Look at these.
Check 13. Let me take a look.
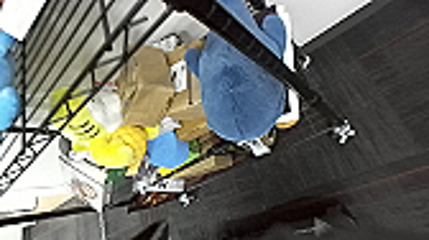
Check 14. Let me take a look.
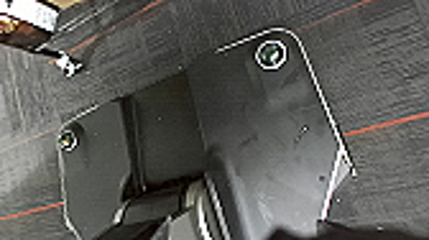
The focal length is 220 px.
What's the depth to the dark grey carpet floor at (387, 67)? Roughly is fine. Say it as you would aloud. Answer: Fifty-nine centimetres.
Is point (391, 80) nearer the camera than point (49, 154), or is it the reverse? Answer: Point (391, 80).
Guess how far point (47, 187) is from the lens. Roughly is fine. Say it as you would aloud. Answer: One hundred one centimetres.
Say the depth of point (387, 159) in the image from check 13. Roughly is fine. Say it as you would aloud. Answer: Eighty-five centimetres.
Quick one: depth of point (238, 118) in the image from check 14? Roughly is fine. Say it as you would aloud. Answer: Forty-three centimetres.
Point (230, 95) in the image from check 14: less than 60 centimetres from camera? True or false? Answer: True.
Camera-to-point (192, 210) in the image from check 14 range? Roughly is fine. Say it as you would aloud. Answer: Thirty-five centimetres.
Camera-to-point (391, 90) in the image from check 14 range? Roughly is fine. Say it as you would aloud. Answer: Fifty-eight centimetres.
